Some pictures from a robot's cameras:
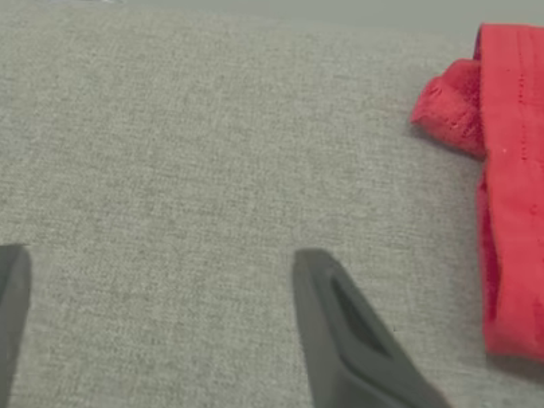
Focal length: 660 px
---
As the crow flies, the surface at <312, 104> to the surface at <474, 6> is 42.1cm.
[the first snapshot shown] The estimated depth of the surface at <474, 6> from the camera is 62.2cm.
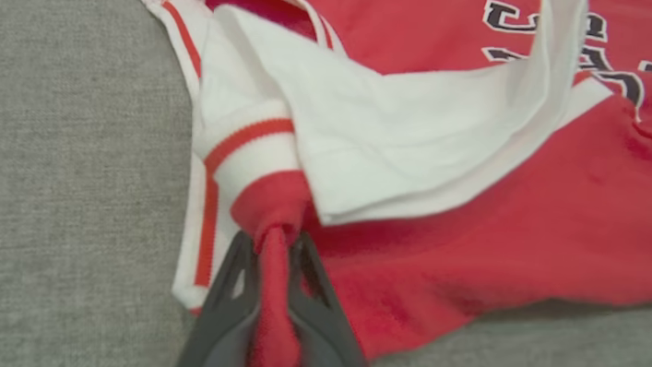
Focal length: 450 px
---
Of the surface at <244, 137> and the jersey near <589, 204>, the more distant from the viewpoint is the jersey near <589, 204>.
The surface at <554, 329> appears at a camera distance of 13.1cm.
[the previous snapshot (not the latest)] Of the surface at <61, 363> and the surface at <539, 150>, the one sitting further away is the surface at <539, 150>.
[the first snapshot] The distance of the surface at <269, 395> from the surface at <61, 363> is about 4.8cm.
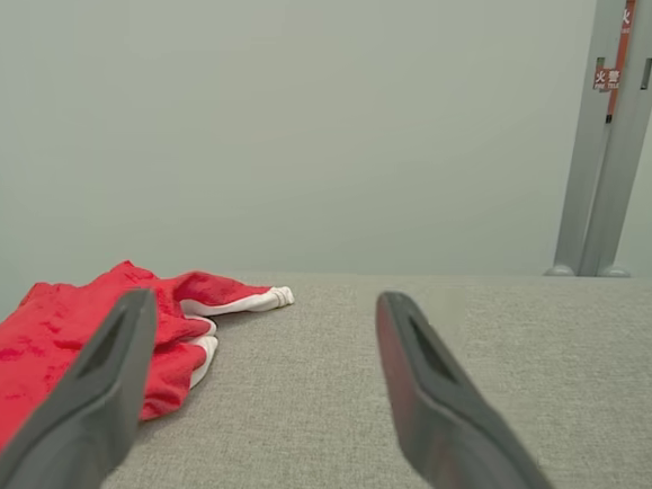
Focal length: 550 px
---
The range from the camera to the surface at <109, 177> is 79.3cm.
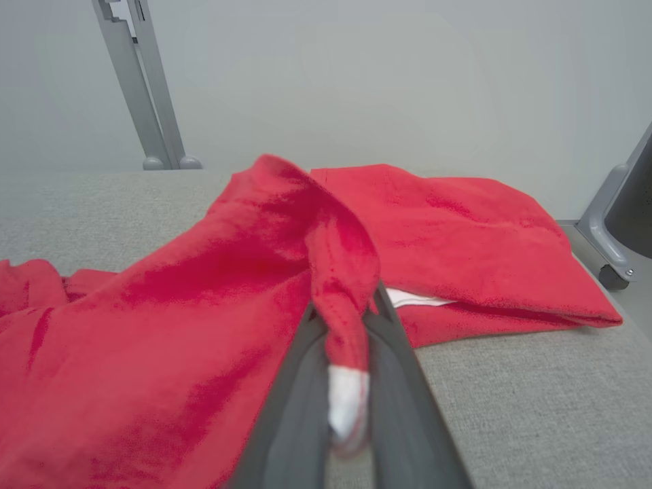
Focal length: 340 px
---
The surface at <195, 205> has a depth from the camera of 31.8cm.
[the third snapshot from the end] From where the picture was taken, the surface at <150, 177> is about 12.7cm away.
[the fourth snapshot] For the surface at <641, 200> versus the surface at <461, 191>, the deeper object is the surface at <641, 200>.
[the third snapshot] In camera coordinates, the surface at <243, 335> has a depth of 39.1cm.
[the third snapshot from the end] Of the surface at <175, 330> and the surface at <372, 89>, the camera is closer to the surface at <175, 330>.
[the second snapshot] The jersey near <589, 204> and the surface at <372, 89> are 8.1cm apart.
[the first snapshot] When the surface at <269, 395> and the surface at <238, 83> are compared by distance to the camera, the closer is the surface at <269, 395>.
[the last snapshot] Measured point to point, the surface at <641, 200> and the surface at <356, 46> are 89.9cm apart.
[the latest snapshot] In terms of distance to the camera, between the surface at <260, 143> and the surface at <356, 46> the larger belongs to the surface at <260, 143>.
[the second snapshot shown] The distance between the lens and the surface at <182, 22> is 17.1cm.
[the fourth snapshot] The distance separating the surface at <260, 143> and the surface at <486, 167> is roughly 49.4cm.
